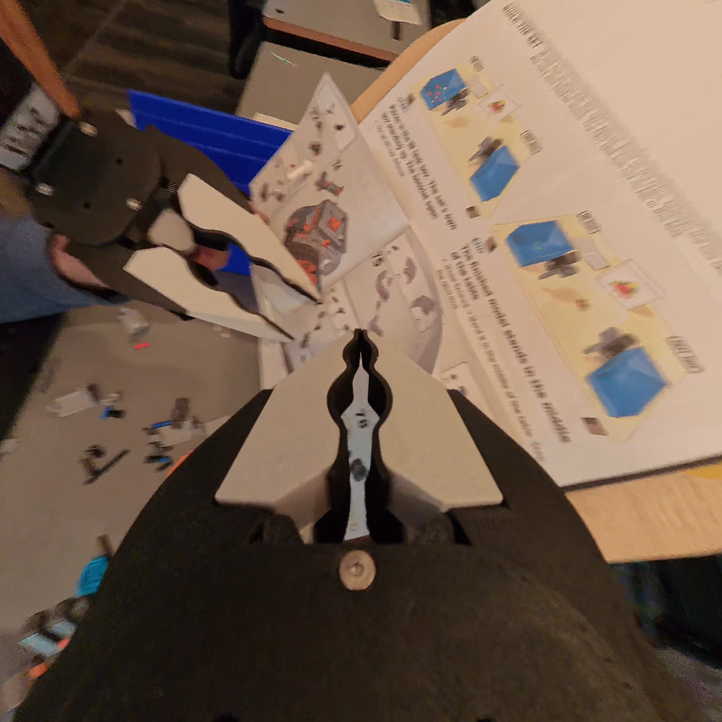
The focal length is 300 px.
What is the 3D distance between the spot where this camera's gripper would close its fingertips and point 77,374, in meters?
0.413

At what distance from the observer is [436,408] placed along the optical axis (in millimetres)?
88

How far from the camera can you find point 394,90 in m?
0.225

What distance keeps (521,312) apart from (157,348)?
429 mm

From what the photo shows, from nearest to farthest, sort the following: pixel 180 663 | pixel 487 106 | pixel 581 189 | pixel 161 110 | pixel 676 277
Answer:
pixel 180 663
pixel 676 277
pixel 581 189
pixel 487 106
pixel 161 110

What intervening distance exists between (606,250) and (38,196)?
29.7cm

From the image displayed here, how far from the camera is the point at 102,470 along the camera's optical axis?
339 millimetres

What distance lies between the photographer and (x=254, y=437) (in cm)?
7.8

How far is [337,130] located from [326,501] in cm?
28.8

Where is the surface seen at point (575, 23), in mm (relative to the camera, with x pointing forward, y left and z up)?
(171, -121, 190)

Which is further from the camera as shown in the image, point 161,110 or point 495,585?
point 161,110

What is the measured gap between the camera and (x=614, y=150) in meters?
0.152

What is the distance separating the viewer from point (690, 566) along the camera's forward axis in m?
0.938

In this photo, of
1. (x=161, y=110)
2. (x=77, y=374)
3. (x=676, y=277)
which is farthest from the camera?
(x=161, y=110)

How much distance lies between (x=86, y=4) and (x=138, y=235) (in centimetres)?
397.8

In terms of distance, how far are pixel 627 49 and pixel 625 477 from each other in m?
0.217

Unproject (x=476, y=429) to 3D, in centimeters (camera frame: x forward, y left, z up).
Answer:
(8.1, -3.1, -1.8)

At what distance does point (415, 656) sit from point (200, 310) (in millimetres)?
194

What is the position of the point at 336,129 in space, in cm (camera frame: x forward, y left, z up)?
(25.3, 2.1, 19.3)

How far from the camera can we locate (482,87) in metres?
0.189

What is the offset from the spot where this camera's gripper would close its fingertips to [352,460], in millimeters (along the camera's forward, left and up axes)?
(52, 6, -82)

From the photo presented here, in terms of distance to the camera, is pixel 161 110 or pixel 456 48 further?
pixel 161 110

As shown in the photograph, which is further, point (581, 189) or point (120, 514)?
point (120, 514)

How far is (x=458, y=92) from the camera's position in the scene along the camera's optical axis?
19.7 centimetres

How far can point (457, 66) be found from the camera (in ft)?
0.656

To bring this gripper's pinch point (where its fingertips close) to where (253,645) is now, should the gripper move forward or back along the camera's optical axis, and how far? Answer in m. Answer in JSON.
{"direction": "back", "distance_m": 0.111}

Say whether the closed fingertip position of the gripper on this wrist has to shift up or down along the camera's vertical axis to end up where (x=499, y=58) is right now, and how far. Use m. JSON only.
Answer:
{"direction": "up", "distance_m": 0.171}
